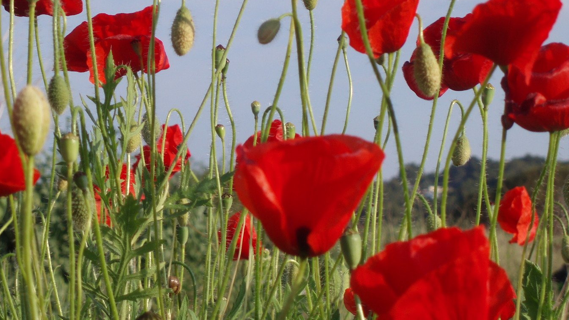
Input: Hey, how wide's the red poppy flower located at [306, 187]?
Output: roughly 50mm
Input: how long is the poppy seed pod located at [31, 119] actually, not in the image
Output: roughly 24mm
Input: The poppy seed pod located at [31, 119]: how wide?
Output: roughly 13mm
